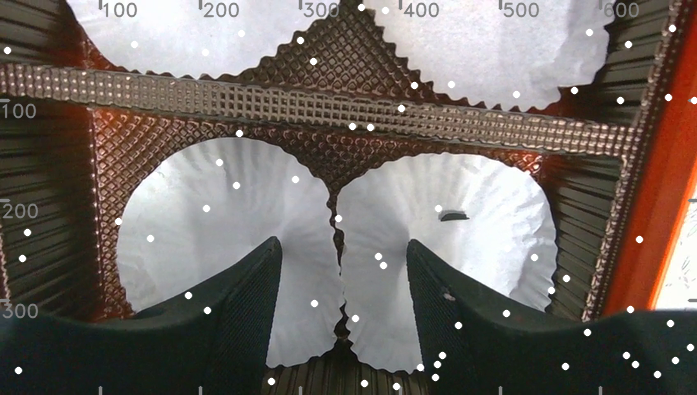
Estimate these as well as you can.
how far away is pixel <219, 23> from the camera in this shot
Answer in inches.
approximately 5.6in
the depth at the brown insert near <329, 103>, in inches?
approximately 5.3in
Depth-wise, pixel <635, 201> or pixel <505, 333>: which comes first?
pixel <505, 333>
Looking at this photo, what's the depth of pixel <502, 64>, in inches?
approximately 5.7in
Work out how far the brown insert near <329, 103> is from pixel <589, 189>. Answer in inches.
approximately 4.5in
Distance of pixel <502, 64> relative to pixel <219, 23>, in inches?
approximately 4.6in
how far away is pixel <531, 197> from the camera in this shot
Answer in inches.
approximately 6.0in
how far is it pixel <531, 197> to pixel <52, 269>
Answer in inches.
approximately 8.4in
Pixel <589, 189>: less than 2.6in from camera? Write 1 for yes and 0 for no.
0
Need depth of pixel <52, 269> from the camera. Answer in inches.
approximately 6.1in
